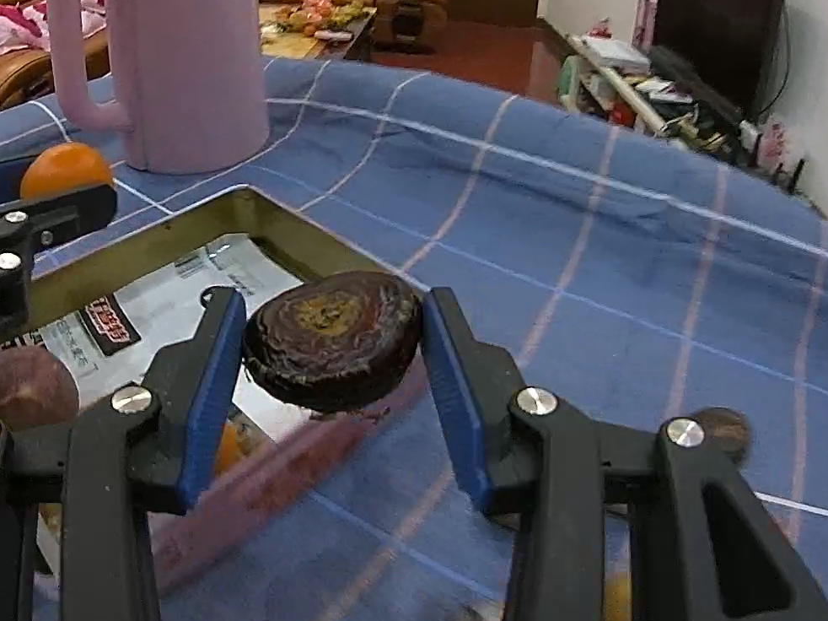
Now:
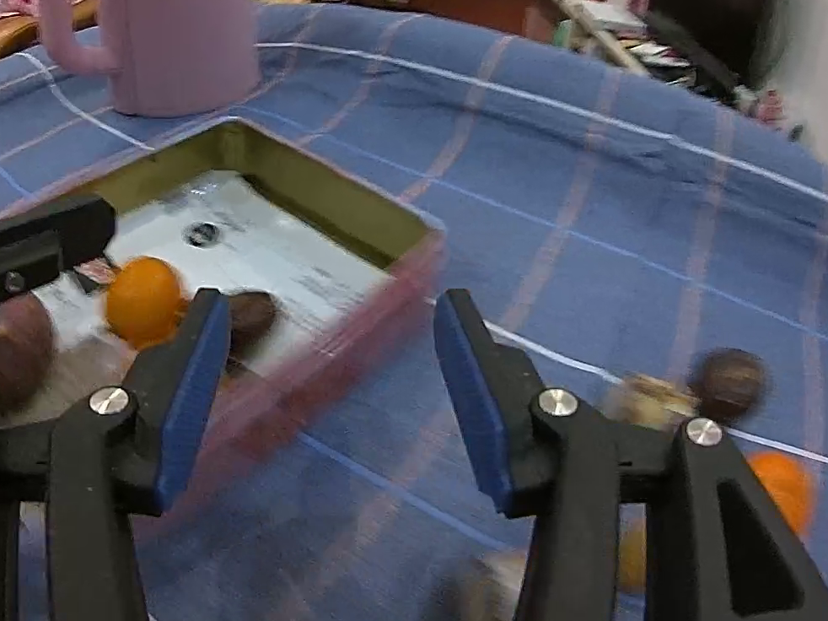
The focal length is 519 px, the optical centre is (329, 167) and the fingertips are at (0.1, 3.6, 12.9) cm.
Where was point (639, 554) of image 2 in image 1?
[624, 593]
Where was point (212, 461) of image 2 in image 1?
[228, 515]
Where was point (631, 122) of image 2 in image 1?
[629, 183]
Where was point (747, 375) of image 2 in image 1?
[734, 433]
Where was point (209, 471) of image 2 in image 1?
[225, 523]
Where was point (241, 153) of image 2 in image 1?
[252, 217]
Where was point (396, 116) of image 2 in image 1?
[401, 177]
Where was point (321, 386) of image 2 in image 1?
[328, 450]
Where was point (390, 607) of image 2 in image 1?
out of view
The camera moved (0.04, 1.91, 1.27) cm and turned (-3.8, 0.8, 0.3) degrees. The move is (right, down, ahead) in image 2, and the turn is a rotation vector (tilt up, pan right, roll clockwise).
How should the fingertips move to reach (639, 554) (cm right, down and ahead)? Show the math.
Match in image 1: (624, 593)
Lens distortion: too large to triangulate
Depth ≈ 11.4 cm
Right of the camera ≈ 10.5 cm
Down from the camera ≈ 13.1 cm
From the fingertips = (right, down, depth) − fingertips = (10.5, 13.1, 11.4) − (0.1, 3.6, 12.9) = (10.4, 9.5, -1.5) cm
Is that point where the fingertips would close? no
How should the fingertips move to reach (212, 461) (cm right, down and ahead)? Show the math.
Match in image 1: (228, 515)
Lens distortion: too large to triangulate
Depth ≈ 14.1 cm
Right of the camera ≈ -3.7 cm
Down from the camera ≈ 9.2 cm
From the fingertips = (right, down, depth) − fingertips = (-3.7, 9.2, 14.1) − (0.1, 3.6, 12.9) = (-3.8, 5.6, 1.2) cm
Is that point where the fingertips would close? no
